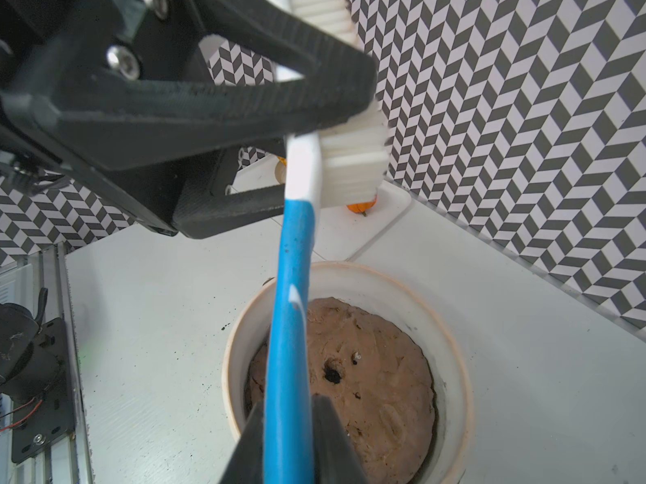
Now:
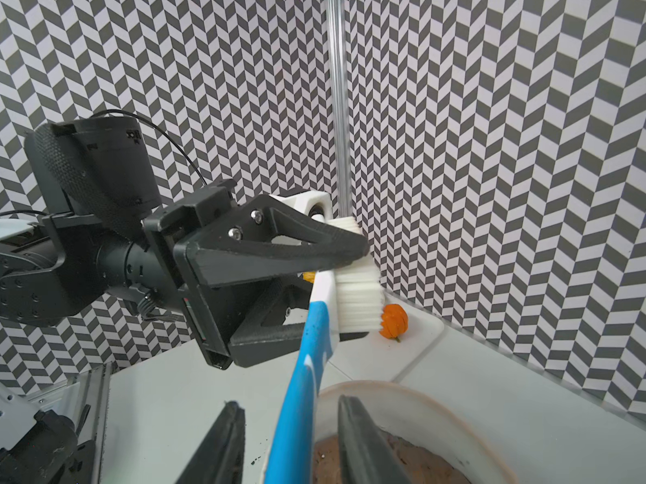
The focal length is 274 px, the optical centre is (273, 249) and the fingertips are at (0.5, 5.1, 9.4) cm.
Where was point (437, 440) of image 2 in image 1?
[391, 310]
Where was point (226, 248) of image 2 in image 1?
[114, 108]
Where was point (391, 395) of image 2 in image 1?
[355, 274]
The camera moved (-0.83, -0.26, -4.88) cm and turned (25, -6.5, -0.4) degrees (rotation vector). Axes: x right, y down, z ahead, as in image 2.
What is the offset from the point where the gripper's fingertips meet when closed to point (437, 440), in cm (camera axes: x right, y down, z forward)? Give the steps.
Match in image 1: (391, 310)
Lens distortion: small, but non-square pixels can throw off triangulation
Depth by eye ≈ 26.1 cm
Right of the camera ≈ 15.5 cm
Down from the camera ≈ 17.1 cm
Offset = (right, down, depth) − fingertips = (15.5, 17.1, 26.1) − (0.5, 5.1, 9.4) = (15.0, 12.0, 16.7) cm
Between the fingers? no
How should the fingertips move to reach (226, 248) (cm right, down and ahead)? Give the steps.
Match in image 1: (114, 108)
Lens distortion: small
Without the rotation = (114, 108) rotated by (-25, 6.5, 0.4) degrees = (168, 241)
Shift in x = 168 − 226 = -58 px
Pixels from centre = 168 − 273 = -105 px
Depth = (focal length × move right − pixels from centre × move ahead) ÷ shift = (274 × (-0.83) − (-105) × (-4.88)) ÷ (-58) = (-227.42 − 512.4) ÷ (-58) = -739.82 ÷ (-58) = 12.8 cm
Right of the camera = (x − centre x) × depth ÷ focal length = (226 − 273) × 12.8 ÷ 274 = -2.2 cm
Down from the camera = (y − centre y) × depth ÷ focal length = (248 − 249) × 12.8 ÷ 274 = 0.0 cm
Offset = (right, down, depth) − fingertips = (-2.2, 0.0, 12.8) − (0.5, 5.1, 9.4) = (-2.7, -5.1, 3.4) cm
Between the fingers? no
